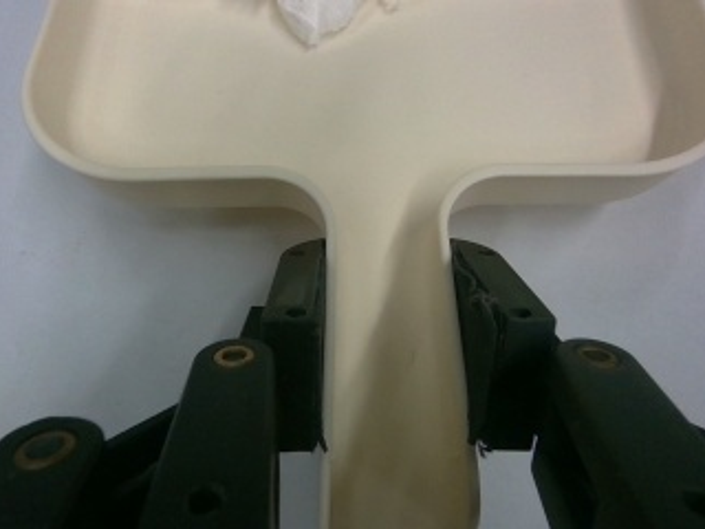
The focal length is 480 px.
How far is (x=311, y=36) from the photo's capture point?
0.131m

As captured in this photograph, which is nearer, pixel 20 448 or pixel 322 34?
pixel 20 448

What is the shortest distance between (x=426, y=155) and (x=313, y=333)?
0.216 feet

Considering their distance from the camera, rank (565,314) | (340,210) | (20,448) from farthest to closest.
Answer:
(565,314), (340,210), (20,448)

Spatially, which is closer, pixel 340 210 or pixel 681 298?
pixel 340 210

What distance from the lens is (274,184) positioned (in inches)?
3.75

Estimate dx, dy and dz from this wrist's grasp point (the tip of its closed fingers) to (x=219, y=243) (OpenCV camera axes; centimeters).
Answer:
(-4.6, -1.4, 2.5)

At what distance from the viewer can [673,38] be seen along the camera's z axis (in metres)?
0.116

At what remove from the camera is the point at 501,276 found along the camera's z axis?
0.085 meters

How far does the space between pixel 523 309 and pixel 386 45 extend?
0.092 meters

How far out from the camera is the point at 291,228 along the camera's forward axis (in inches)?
5.21

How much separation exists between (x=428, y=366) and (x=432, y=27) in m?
0.097

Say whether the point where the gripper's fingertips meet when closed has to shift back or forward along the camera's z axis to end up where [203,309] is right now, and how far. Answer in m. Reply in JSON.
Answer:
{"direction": "forward", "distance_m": 0.022}

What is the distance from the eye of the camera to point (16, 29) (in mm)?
154

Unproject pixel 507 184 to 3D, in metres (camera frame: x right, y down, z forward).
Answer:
(0.032, -0.017, 0.099)

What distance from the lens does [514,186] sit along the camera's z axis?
0.100 m

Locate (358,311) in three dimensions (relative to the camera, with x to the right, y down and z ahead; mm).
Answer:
(1, 10, 101)

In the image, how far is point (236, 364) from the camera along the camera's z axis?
0.068 m

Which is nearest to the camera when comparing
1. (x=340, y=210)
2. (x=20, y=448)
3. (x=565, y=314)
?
(x=20, y=448)

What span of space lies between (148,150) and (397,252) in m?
0.070

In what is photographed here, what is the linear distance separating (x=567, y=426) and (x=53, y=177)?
0.499ft

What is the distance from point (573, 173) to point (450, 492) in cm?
6.5

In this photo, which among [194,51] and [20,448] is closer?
[20,448]

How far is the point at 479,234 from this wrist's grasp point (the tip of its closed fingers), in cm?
3.8

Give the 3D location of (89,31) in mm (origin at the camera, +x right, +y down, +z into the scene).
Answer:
(-74, -66, 132)

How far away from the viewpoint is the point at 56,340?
0.438 ft

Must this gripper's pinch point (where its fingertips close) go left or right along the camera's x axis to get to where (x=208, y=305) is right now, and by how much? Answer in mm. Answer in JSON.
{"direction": "left", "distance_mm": 48}
